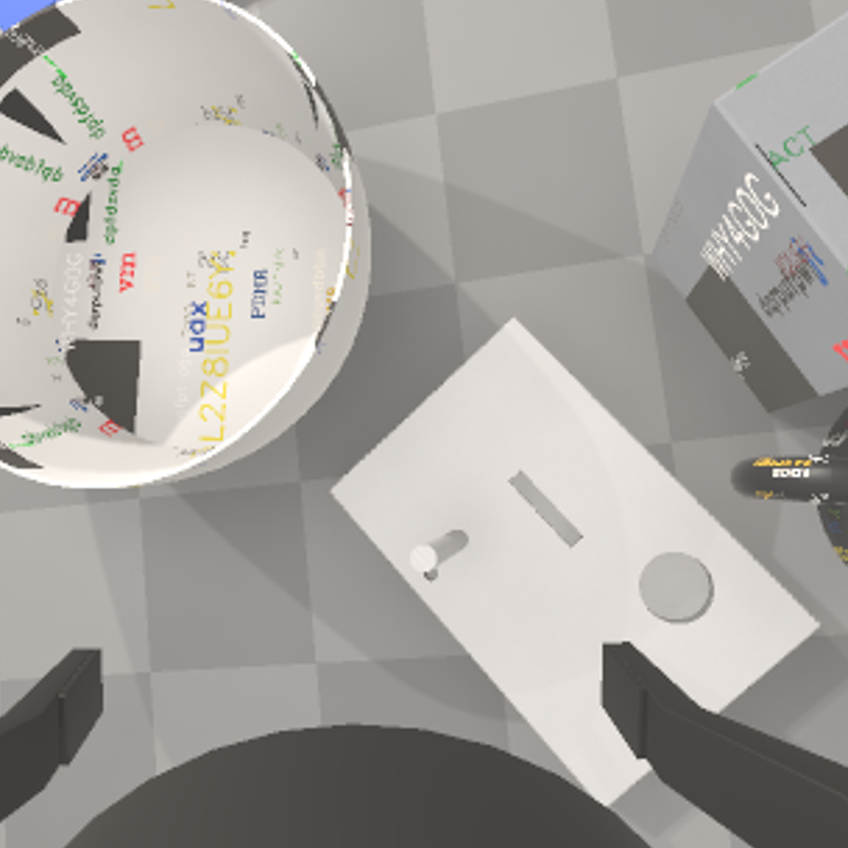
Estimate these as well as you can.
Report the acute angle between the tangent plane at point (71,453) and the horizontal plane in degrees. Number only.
80

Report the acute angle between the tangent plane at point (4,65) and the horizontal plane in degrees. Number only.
88

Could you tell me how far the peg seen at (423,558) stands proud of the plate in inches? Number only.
2.6

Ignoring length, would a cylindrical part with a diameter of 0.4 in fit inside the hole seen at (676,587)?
Yes.

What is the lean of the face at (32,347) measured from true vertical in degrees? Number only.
19

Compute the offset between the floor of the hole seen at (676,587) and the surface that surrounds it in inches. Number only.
0.3

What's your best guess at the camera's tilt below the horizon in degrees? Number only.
80

